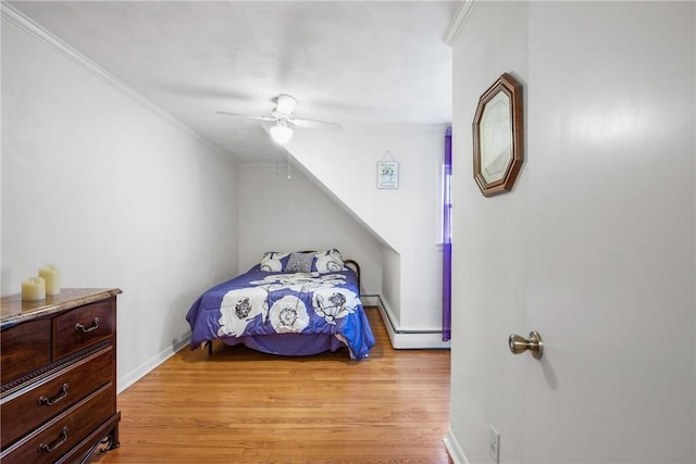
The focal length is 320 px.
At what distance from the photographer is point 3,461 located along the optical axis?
3.88ft

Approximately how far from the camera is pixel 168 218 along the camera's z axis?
3039 millimetres

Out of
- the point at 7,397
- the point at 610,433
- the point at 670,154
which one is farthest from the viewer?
the point at 7,397

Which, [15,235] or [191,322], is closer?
[15,235]

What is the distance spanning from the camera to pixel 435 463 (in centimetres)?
166

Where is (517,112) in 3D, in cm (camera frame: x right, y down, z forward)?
(57, -40, 109)

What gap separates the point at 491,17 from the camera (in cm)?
130

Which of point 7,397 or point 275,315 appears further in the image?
point 275,315

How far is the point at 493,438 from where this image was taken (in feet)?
4.20

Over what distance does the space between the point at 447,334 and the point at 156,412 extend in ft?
7.98

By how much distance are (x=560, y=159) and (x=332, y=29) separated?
1495mm

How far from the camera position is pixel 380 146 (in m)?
3.27

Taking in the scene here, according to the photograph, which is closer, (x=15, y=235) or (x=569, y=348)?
(x=569, y=348)

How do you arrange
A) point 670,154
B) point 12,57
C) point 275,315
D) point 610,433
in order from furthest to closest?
point 275,315
point 12,57
point 610,433
point 670,154

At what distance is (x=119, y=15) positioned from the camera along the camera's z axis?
1.62 m

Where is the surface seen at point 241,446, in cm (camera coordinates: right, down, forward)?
(-59, 119, 178)

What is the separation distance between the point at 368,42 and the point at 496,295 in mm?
1514

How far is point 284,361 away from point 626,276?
286 centimetres

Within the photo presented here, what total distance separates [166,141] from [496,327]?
10.2ft

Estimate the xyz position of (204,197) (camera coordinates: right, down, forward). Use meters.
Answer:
(-1.70, -0.41, 3.84)

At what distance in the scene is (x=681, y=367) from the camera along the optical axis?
410 millimetres

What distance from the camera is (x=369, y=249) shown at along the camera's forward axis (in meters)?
5.10

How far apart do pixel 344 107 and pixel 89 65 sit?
1776 millimetres
